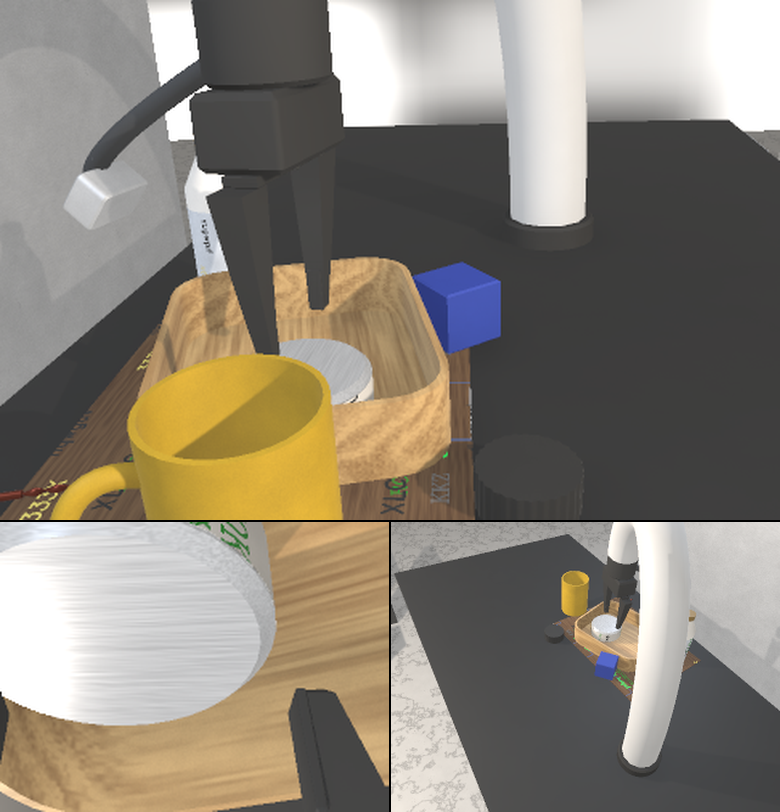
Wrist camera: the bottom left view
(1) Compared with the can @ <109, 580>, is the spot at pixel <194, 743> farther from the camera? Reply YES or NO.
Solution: YES
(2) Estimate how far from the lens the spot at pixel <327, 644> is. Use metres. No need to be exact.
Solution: 0.21 m
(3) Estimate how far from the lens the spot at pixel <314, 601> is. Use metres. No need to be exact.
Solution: 0.19 m
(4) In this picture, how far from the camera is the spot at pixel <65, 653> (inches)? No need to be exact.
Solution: 6 in
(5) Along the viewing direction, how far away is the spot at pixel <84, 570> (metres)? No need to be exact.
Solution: 0.13 m
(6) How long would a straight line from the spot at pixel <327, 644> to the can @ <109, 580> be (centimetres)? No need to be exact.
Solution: 10 cm
